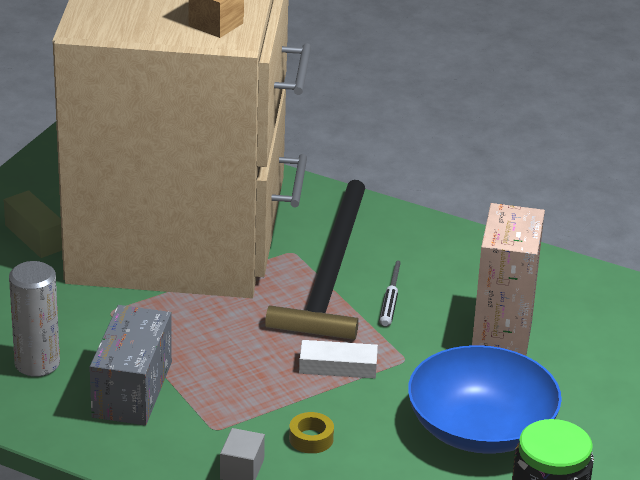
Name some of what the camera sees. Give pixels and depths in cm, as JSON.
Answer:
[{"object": "hammer", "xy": [325, 280], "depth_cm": 252.1}, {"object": "block", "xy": [338, 359], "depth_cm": 239.5}]

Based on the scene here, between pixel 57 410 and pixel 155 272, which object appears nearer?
pixel 57 410

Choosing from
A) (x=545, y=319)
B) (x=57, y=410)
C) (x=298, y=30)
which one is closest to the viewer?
(x=57, y=410)

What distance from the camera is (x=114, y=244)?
2.501 meters

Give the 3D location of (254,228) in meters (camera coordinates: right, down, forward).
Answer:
(-0.080, -0.014, 2.473)

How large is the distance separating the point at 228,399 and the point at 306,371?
10.4 cm

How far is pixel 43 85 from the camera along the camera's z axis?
443.7 centimetres

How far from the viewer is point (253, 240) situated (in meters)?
2.479

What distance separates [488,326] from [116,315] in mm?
437

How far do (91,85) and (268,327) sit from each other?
1.198ft

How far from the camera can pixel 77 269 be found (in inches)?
99.48

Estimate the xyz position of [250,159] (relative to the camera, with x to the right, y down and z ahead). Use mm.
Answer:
(-82, -95, 2414)

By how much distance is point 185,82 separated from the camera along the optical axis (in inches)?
93.00

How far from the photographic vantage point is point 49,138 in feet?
9.264

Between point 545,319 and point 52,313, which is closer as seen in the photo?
point 52,313

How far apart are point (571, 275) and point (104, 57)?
66.9cm

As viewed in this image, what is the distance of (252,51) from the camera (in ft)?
7.704

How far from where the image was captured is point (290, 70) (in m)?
4.527
